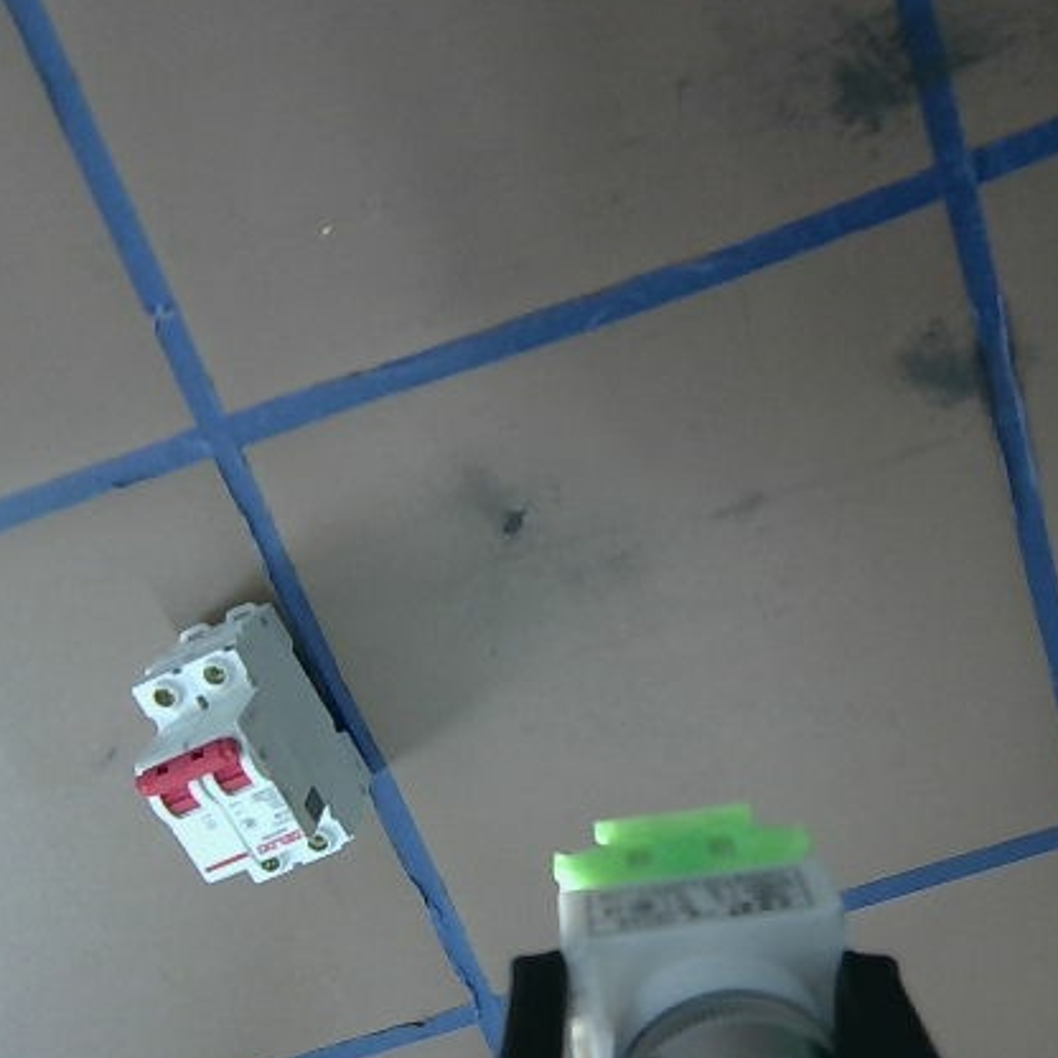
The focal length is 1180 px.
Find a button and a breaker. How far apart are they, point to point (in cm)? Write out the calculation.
Button: pixel (698, 1010), depth ≈ 14.0 cm
Breaker: pixel (237, 779), depth ≈ 36.3 cm
Offset across the image ≈ 12.6 cm
Depth offset = 36.3 - 14.0 = 22.3 cm
Total distance = √(offset across the image² + depth offset²) = √(12.6² + 22.3²) = 25.6 cm
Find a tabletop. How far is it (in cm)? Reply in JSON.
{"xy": [677, 502], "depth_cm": 39.2}
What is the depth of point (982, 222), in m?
0.361
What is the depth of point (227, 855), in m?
0.375
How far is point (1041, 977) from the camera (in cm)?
45.8
